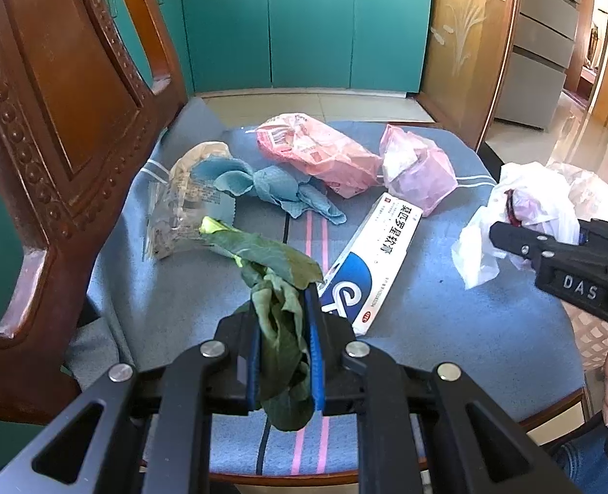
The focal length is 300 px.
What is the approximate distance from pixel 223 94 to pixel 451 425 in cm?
171.0

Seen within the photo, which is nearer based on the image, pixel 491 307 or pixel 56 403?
pixel 56 403

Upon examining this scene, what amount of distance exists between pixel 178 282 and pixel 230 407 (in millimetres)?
187

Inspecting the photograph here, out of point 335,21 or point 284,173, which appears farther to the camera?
point 335,21

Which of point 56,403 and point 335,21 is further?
point 335,21

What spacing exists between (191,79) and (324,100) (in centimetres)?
72.3

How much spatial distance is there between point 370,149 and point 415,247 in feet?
0.501

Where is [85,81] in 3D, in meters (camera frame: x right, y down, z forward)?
(-0.167, -0.123, 0.157)

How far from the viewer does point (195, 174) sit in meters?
0.235

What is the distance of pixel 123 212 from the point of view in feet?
0.892

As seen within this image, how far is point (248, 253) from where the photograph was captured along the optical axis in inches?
4.87

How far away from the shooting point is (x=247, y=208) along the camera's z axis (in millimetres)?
288

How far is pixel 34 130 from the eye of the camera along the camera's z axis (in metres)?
0.112

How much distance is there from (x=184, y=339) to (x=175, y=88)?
0.295 m

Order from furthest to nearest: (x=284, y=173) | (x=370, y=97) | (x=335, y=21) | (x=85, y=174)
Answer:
1. (x=370, y=97)
2. (x=335, y=21)
3. (x=284, y=173)
4. (x=85, y=174)

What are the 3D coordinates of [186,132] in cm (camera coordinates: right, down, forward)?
(-14.1, -13.7, 32.1)

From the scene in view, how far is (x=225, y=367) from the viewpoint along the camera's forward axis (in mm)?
75

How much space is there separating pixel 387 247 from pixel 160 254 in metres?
0.190

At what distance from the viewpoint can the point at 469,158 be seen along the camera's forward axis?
0.342 meters

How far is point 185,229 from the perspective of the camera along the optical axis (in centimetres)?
22.6

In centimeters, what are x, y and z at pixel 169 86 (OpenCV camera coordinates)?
(-16.0, -18.9, 29.3)

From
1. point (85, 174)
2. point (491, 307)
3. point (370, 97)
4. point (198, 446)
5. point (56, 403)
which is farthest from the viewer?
point (370, 97)

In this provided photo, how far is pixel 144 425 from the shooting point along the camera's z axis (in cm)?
6.1
